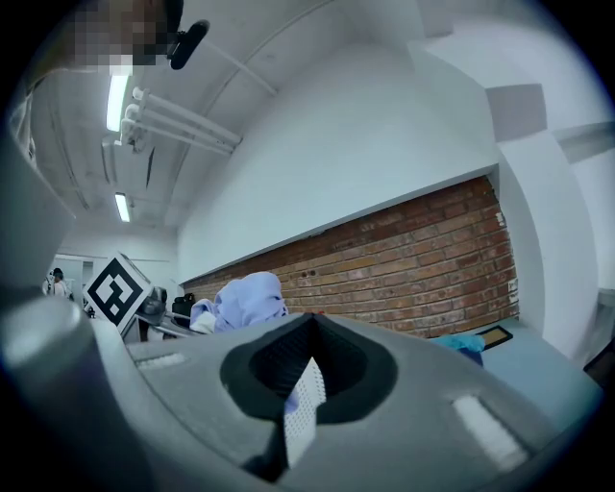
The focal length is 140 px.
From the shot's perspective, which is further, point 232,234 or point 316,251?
point 232,234

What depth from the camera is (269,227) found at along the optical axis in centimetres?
95.3

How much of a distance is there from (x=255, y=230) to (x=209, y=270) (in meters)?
1.056

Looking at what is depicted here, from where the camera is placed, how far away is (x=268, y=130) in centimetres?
111.1

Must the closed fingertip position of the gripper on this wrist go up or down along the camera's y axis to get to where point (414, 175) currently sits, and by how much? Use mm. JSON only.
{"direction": "up", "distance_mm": 325}

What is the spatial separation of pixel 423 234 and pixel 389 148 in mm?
426

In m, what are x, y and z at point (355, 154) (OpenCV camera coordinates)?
(0.224, -0.436, 0.642)

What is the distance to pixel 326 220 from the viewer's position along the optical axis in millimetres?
712

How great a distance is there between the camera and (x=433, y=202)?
1.791ft

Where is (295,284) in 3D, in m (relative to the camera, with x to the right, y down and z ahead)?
(-0.098, 0.294, 0.963)

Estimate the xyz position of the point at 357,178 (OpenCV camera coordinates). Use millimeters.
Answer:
(225, -298, 631)

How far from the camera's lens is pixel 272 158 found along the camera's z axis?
3.348 feet

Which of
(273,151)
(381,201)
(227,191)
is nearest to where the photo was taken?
(381,201)

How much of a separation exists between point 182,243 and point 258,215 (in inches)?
127.14

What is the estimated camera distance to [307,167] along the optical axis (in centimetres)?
80.7

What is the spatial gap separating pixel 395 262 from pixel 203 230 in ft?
7.519

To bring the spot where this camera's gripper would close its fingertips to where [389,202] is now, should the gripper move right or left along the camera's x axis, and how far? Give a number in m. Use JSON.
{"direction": "right", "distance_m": 0.352}

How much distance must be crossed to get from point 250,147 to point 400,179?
4.625 feet

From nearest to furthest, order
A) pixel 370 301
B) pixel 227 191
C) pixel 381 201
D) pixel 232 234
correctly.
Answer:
pixel 381 201 < pixel 370 301 < pixel 232 234 < pixel 227 191

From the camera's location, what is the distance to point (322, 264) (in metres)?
0.861

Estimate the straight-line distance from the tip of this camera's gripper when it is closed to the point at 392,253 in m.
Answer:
0.676

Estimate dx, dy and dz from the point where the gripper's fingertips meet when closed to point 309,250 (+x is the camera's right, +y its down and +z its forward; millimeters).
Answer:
(7, 1, 812)

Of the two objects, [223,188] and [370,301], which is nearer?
[370,301]

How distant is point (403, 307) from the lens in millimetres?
590

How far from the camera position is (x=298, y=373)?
0.270ft

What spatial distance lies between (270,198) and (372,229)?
0.697m

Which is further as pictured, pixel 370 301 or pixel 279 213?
pixel 279 213
